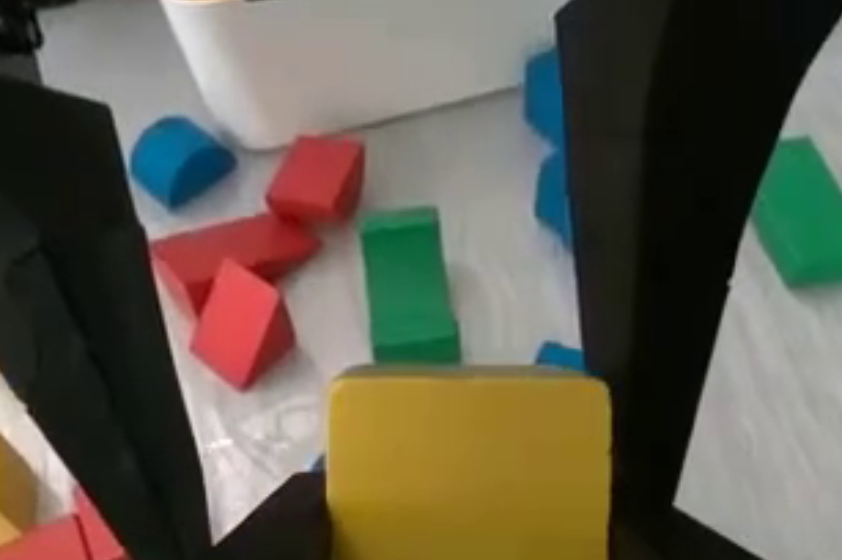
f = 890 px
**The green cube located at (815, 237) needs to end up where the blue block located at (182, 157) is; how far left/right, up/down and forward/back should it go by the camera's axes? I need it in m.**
Left: 0.237 m, then up: 0.042 m, then forward: 0.057 m

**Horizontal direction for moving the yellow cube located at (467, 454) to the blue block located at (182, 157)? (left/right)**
Left

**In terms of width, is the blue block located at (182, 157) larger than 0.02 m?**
Yes

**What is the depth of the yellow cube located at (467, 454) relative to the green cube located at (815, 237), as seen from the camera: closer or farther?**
Closer

